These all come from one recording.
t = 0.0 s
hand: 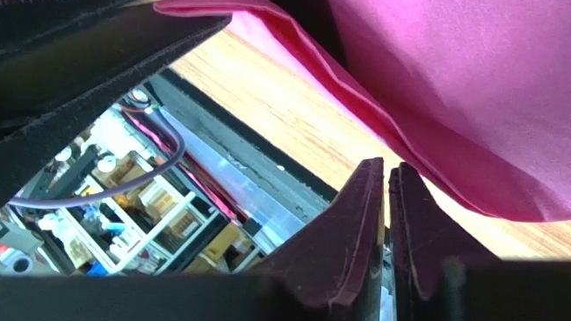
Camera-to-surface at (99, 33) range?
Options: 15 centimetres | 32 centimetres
15 centimetres
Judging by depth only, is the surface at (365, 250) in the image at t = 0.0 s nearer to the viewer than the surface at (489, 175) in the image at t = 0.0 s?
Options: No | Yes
Yes
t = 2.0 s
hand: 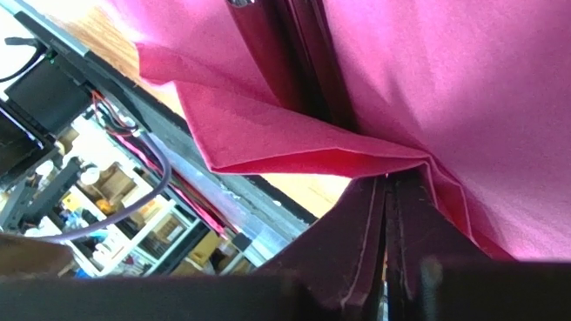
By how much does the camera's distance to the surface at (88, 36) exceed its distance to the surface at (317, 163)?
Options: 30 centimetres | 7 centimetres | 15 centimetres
30 centimetres
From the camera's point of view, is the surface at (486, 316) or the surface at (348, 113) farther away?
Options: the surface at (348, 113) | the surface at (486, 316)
the surface at (348, 113)
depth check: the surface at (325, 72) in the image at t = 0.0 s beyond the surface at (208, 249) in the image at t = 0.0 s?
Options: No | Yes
No
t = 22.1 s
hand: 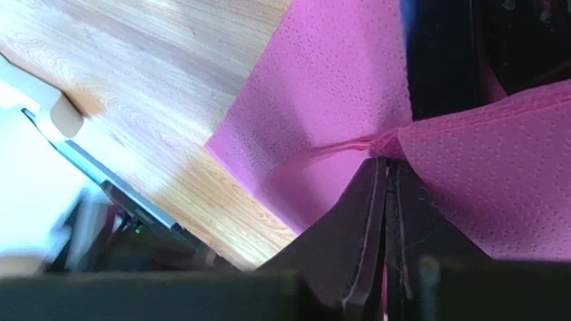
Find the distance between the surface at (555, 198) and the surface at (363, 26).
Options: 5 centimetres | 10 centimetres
5 centimetres
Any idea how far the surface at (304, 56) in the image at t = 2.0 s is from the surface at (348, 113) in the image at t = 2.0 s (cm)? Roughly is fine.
2 centimetres
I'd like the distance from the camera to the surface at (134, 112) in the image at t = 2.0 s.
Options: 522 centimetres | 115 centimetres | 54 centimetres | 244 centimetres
54 centimetres
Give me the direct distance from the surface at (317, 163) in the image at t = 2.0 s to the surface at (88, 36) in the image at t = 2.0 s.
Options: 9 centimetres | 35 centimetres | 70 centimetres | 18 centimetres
35 centimetres
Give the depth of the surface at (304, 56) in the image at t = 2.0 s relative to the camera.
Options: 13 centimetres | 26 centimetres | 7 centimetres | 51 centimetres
13 centimetres
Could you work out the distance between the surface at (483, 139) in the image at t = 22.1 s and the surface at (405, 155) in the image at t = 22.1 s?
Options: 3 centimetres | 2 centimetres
3 centimetres
